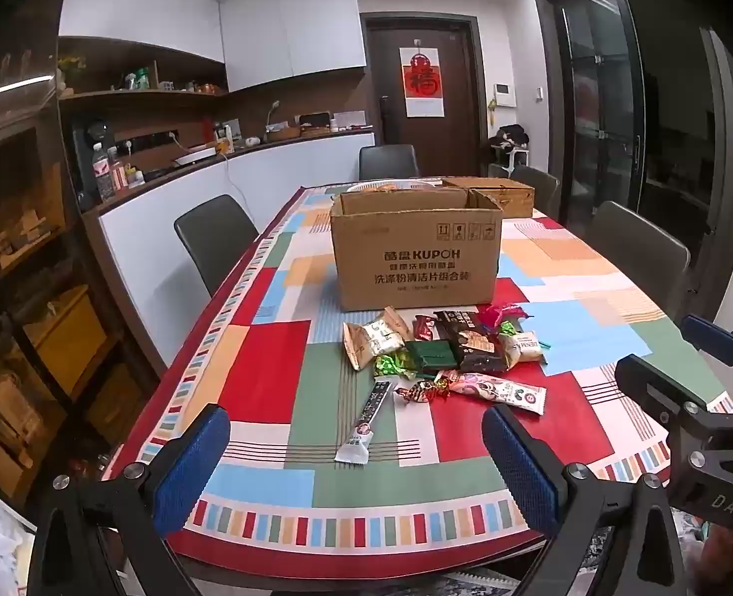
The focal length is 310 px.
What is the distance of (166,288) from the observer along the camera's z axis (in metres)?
1.031

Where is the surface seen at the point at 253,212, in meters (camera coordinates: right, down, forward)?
(-0.776, -0.600, 1.961)

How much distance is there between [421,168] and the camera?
8.382 feet

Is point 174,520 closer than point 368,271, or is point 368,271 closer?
point 174,520

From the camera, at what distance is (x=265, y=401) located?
32.5 cm

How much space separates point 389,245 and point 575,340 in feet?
0.977

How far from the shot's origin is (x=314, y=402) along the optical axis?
0.322 meters

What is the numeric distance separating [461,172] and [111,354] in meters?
2.864

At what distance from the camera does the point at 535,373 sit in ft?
1.056

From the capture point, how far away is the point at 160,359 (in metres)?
0.981

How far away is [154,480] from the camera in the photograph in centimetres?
5.5

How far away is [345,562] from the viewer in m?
0.171

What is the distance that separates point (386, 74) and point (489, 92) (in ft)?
2.881

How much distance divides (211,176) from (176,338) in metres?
0.880

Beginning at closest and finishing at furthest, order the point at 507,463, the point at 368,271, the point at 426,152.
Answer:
the point at 507,463
the point at 368,271
the point at 426,152

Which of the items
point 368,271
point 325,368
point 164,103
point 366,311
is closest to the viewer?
point 325,368

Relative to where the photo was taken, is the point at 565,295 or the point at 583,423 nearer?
the point at 583,423

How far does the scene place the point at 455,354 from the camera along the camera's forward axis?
344 millimetres

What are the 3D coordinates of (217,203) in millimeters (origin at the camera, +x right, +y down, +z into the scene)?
(-554, -363, 1015)

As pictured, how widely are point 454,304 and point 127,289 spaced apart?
1017mm

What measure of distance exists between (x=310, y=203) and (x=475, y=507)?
1.082m

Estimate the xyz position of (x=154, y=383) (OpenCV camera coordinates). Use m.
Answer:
(-0.892, 0.344, 1.023)

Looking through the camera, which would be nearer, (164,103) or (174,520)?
(174,520)
